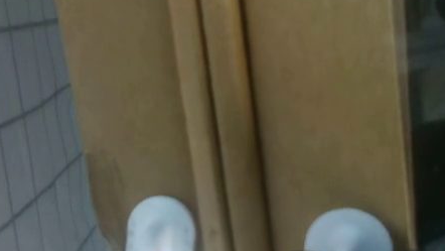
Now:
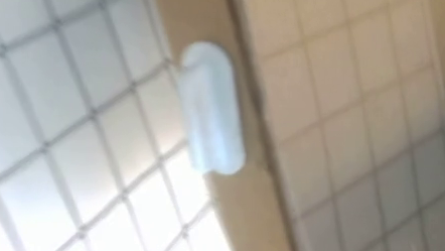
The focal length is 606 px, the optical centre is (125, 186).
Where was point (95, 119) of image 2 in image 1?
out of view
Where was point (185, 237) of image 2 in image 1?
out of view
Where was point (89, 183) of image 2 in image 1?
out of view
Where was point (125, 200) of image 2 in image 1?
out of view
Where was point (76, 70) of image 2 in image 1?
out of view
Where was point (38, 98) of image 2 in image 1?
out of view
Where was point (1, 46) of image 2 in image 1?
out of view
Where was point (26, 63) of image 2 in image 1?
out of view
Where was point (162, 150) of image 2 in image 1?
out of view
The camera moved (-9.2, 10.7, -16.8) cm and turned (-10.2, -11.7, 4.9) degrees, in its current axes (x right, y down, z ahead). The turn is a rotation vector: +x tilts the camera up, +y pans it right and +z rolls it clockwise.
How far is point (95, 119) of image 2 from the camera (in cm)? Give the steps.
Match in image 1: out of view, so can't triangulate
Estimated depth ≈ 33.2 cm
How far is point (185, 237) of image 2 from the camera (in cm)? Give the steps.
Match in image 1: out of view, so can't triangulate
Estimated depth ≈ 39.4 cm
